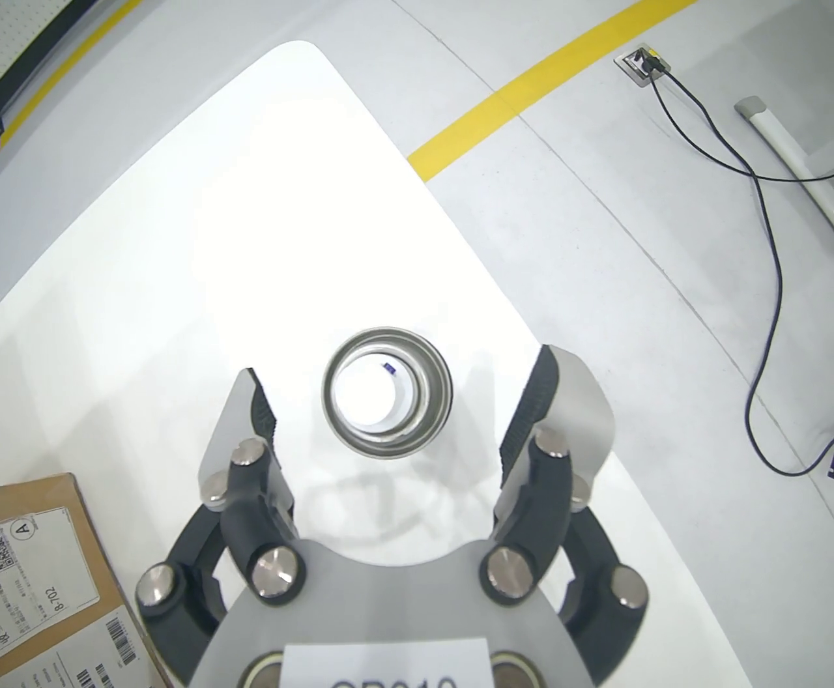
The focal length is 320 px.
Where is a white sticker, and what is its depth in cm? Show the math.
Position in the image: (388, 663)
Edges: (283, 662), (490, 662)
Size in the image = 490 - 283 = 207 px
True size: about 3.4 cm
Distance from the camera = focal length * true size / size in the image = 320 * 3.4 / 207 = 5.3 cm
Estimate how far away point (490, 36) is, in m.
0.92
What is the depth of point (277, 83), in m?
0.23
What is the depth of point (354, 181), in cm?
21.1
